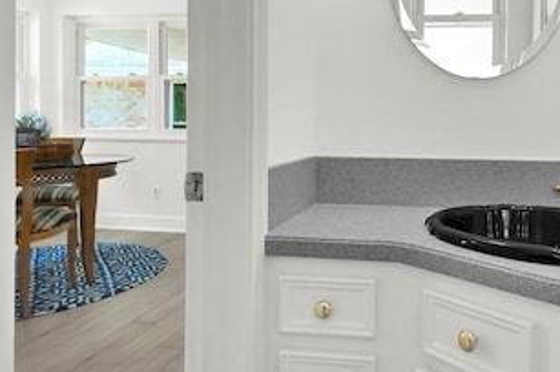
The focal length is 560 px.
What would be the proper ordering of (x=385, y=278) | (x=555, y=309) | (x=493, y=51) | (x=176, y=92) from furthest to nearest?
(x=176, y=92)
(x=493, y=51)
(x=385, y=278)
(x=555, y=309)

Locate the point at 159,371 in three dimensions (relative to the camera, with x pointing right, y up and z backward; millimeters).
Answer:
(-479, -772, -2645)

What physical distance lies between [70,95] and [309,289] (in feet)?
17.0

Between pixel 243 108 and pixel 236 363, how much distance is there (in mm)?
575

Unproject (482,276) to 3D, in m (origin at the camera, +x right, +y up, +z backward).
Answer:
(0.40, -0.18, -1.09)

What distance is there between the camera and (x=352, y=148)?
71.0 inches

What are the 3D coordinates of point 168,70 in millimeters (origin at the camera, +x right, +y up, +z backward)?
(-1047, 1154, -5738)

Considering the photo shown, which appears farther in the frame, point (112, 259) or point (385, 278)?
point (112, 259)

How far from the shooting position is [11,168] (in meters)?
2.16

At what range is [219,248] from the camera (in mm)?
1341

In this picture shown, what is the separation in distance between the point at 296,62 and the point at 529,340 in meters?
0.98

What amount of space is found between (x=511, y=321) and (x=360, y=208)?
717mm

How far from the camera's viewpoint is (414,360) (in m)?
1.29

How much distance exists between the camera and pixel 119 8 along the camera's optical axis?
224 inches

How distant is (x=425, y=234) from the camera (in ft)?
4.43

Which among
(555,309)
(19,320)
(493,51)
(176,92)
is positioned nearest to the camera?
(555,309)

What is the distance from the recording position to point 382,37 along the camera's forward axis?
174 cm

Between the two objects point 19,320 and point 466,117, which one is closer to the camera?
point 466,117

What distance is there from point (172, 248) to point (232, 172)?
372 cm

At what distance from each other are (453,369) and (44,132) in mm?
3609

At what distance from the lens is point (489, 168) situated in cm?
164

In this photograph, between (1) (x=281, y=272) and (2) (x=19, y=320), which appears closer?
(1) (x=281, y=272)

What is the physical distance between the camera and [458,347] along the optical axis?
1.18m
